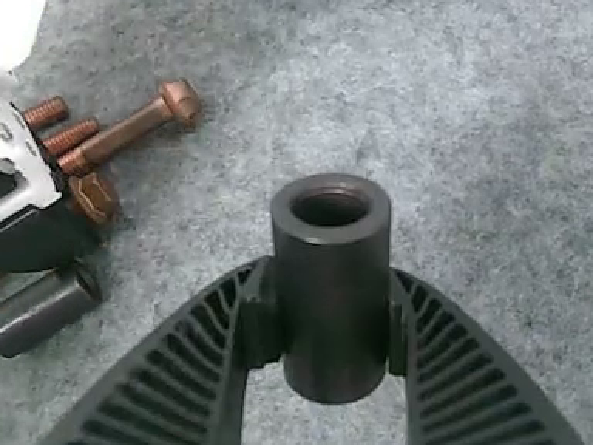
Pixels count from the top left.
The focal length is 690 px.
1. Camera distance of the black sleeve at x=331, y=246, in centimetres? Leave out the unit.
10.8
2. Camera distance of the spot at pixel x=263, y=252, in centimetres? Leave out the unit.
24.8
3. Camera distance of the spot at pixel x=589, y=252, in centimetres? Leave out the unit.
22.3
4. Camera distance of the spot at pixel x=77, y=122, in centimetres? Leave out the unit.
27.4
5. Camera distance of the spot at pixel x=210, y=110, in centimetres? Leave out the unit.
27.2
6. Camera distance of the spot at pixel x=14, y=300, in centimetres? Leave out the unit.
24.5
